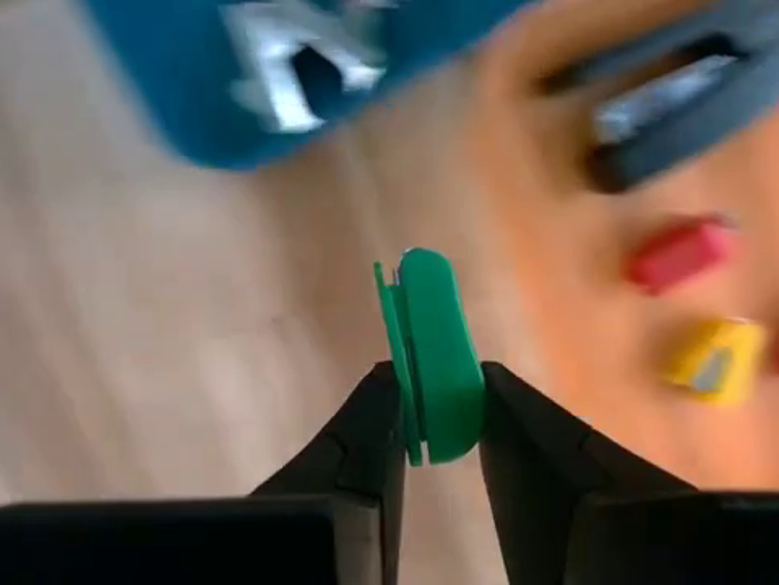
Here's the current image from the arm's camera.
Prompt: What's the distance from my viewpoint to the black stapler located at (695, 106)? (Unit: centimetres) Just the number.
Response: 19.3

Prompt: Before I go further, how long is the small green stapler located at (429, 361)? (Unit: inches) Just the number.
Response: 1.6

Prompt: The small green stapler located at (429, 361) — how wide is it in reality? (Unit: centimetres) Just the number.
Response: 1.5

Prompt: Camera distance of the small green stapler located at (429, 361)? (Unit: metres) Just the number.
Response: 0.097

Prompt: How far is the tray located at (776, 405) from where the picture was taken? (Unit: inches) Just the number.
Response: 9.7

